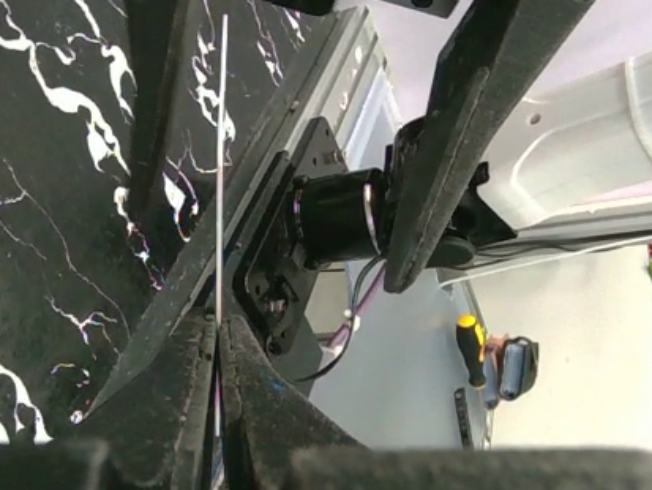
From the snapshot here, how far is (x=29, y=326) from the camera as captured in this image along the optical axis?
0.878 feet

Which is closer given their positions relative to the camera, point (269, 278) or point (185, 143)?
point (185, 143)

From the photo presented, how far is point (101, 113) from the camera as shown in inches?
12.75

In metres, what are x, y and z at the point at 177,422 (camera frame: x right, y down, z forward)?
(-0.018, 0.022, 0.083)

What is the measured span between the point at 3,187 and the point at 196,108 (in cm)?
16.1

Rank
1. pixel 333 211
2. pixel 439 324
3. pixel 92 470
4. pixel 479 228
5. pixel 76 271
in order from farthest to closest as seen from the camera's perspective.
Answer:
pixel 439 324 > pixel 333 211 > pixel 479 228 > pixel 76 271 > pixel 92 470

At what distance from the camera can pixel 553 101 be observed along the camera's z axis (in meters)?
0.39

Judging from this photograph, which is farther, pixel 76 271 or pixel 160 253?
pixel 160 253

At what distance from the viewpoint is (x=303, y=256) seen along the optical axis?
48.0 cm

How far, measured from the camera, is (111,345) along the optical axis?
1.020 feet

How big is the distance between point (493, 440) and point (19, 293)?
0.81 m

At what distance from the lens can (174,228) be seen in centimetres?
36.9

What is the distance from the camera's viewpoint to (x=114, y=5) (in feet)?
1.12

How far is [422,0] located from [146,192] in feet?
0.33

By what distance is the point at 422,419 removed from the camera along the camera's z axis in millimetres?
702

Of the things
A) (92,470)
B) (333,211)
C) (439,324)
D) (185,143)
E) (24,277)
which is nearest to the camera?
(92,470)

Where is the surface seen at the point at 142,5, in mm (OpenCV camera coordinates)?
(-39, -51, 142)

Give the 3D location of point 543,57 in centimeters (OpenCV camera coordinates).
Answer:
(4.6, -4.0, 15.3)

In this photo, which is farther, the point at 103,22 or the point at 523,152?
the point at 523,152

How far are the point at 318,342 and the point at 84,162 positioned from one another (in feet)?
0.82

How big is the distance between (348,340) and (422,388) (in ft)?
0.63

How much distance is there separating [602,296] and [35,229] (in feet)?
9.53

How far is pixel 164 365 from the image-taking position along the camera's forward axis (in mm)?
105
